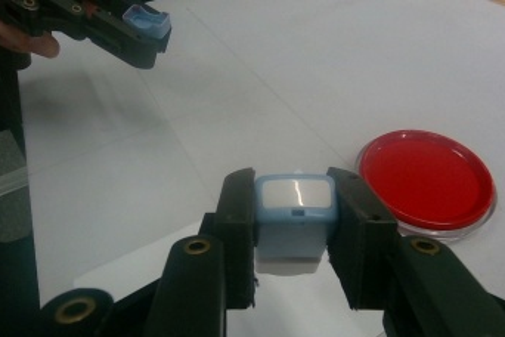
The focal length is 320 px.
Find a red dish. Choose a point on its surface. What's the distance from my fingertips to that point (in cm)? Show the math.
Where the fingertips would meet: pixel (287, 195), depth ≈ 11.2 cm
Red dish: pixel (427, 175), depth ≈ 19.5 cm
Ahead = object depth − fingertip depth = 19.5 − 11.2 = 8.3 cm
Right of the fingertips ≈ 9.2 cm
Down from the fingertips ≈ -0.8 cm
Distance = √(ahead² + right² + down²) = √(8.3² + 9.2² + (-0.8)²) = 12.4 cm
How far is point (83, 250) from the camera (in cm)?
19.0
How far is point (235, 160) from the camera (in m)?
0.23
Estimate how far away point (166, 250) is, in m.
0.19
